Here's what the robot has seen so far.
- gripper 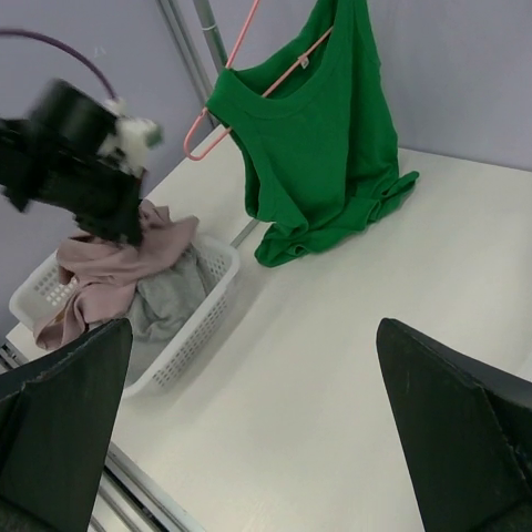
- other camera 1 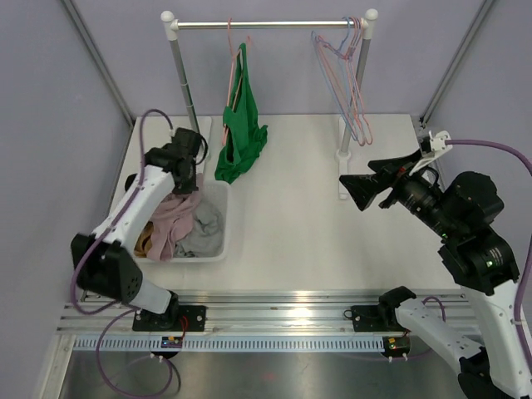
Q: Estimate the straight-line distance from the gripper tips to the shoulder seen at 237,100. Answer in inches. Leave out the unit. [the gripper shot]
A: 15.2
